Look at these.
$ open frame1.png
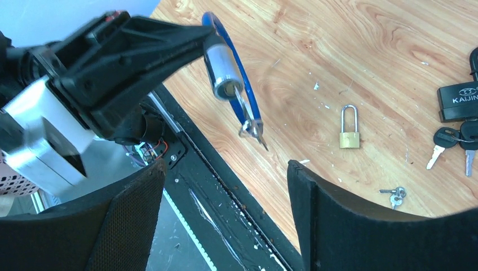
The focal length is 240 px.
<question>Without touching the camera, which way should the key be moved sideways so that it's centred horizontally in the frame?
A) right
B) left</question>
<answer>B</answer>
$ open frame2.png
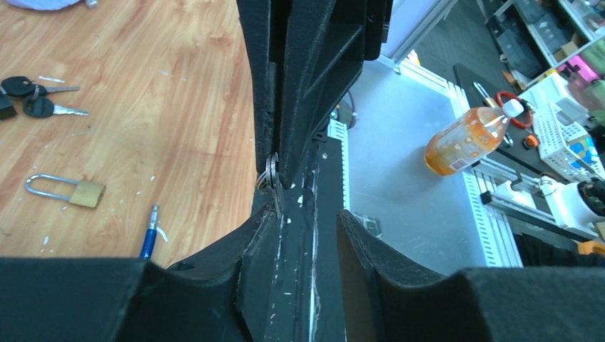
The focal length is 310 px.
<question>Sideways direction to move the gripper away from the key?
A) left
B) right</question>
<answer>B</answer>
